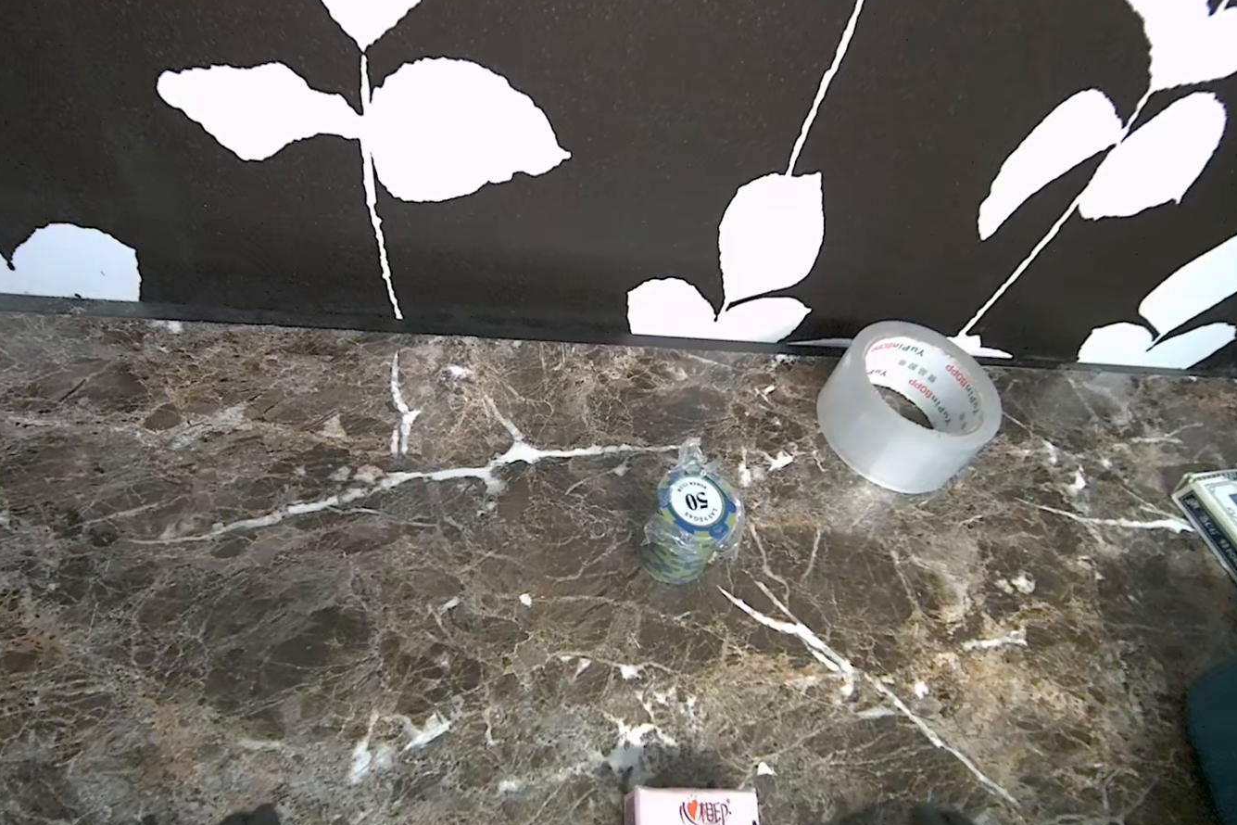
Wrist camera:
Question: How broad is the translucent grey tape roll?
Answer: About 96 millimetres across.

